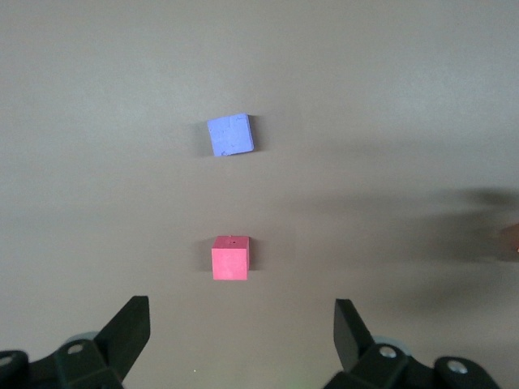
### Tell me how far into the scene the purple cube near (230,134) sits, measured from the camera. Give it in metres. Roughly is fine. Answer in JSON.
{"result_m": 0.49}

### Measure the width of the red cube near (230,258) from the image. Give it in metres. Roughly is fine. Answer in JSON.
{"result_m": 0.07}

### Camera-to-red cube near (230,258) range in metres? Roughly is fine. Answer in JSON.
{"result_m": 0.54}

